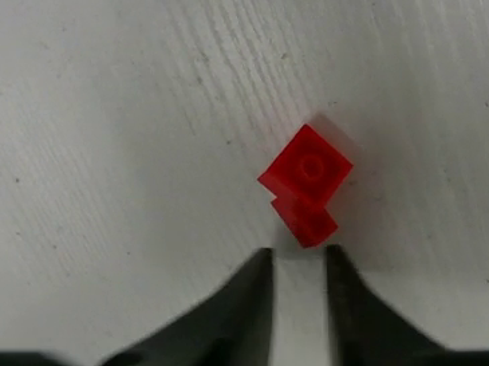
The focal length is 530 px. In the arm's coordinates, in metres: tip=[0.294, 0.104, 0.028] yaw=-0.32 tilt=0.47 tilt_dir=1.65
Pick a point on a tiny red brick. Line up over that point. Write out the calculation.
Tiny red brick: at (308, 170)
Going straight down, the gripper lands at: (304, 250)
Error right in the picture ~ 0.003 m
Error up in the picture ~ 0.028 m
Picture right, in the arm's axes = (cos(yaw), sin(yaw)) = (cos(-0.32), sin(-0.32)) = (0.949, -0.315)
Picture up, in the arm's axes = (-sin(yaw), cos(yaw)) = (0.315, 0.949)
Move = error right * picture right + error up * picture up = 0.003 * (0.949, -0.315) + 0.028 * (0.315, 0.949) = (0.012, 0.026) m
Target = tip + move = (0.294, 0.104) + (0.012, 0.026) = (0.306, 0.130) m
Distance to move = sqrt(0.012**2 + 0.026**2) = 0.029 m
Already lined up (within 0.02 m)? 0.029 >= 0.02, so no
